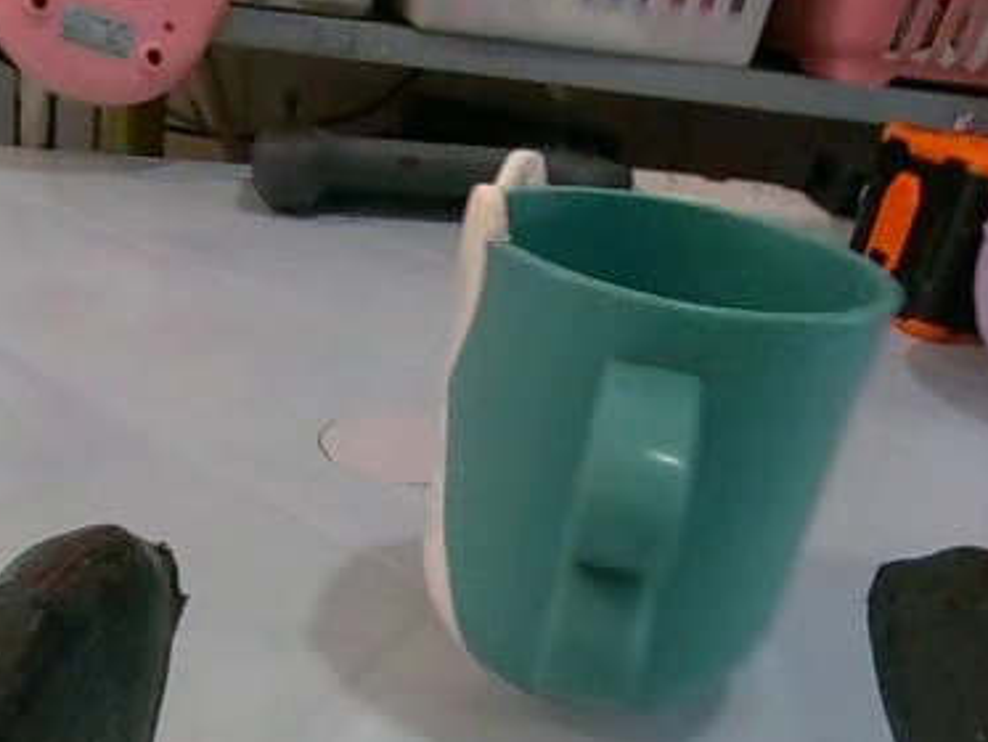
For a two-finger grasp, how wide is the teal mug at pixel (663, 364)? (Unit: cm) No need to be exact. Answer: 7 cm
